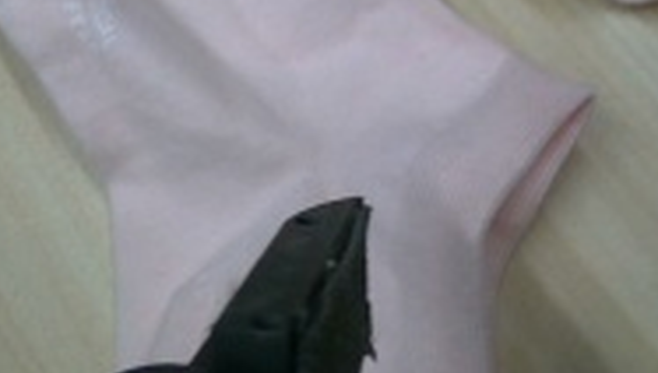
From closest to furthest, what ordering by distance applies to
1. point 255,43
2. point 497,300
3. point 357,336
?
point 357,336, point 497,300, point 255,43

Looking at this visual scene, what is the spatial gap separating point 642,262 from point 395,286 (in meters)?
0.04

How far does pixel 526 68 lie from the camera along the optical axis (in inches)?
5.63

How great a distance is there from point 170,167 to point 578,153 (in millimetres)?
80

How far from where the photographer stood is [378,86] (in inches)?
5.91

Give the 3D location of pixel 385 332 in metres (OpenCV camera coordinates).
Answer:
(0.010, 0.027, 0.139)

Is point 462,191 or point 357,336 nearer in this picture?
point 357,336

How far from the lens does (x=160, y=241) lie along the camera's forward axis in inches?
6.16

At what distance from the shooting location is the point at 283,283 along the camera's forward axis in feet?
0.26

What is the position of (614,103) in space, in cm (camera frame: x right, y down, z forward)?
(5.3, -1.6, 13.7)

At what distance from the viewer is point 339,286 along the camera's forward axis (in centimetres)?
8.4

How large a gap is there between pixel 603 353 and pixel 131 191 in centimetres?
9.6

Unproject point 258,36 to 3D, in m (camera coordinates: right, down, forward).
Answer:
(-0.013, -0.030, 0.161)

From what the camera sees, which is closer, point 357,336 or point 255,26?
point 357,336

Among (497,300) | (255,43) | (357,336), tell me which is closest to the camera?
(357,336)

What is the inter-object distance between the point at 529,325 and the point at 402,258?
0.03 m

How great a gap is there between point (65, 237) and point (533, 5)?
0.10m

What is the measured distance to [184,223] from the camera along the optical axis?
156mm

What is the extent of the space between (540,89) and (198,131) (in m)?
0.07

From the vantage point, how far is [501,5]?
0.15 meters

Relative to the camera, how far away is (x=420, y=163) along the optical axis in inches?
5.61

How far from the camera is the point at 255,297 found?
0.257 ft
